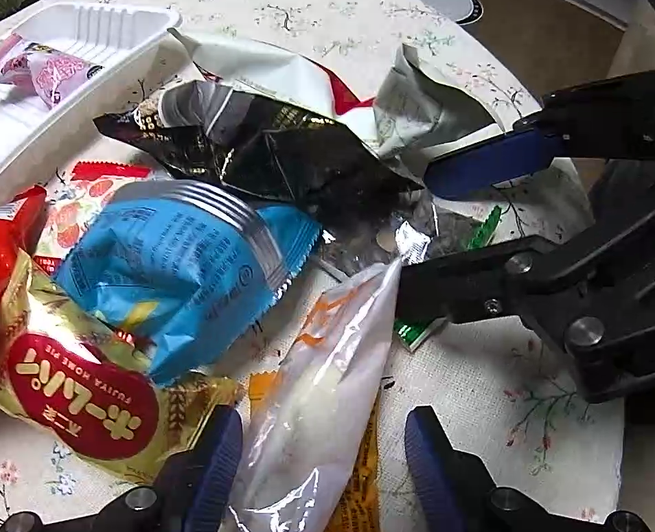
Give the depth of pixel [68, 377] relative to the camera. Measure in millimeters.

102 mm

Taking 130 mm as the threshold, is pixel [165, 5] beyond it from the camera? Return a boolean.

true

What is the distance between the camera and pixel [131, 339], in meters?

0.113 m

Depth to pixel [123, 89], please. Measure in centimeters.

21.9 cm

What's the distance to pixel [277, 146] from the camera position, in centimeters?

14.5 cm

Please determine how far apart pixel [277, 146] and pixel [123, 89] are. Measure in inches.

5.7 in

